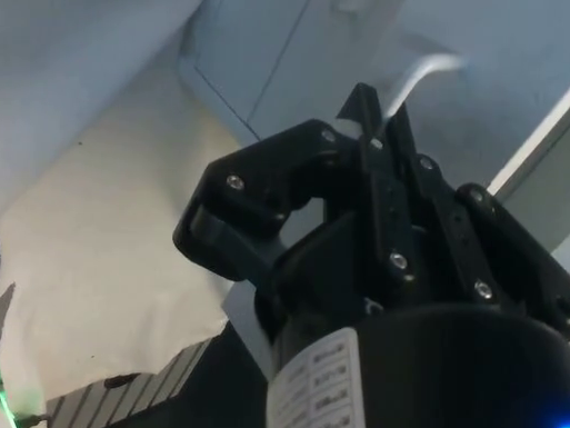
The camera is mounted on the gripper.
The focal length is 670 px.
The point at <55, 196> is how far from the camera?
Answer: 23.6 inches
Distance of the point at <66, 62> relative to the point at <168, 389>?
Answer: 30.0 inches
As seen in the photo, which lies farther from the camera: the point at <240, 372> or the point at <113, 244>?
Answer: the point at <240, 372>
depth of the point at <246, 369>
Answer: 48.2 inches
